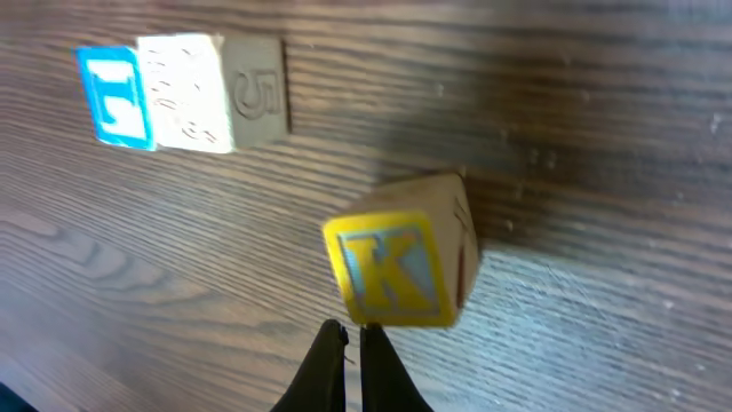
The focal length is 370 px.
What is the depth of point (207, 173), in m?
0.152
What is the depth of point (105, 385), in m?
0.284
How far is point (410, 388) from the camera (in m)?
0.062
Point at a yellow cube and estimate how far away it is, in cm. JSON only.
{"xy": [400, 239], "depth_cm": 8.5}
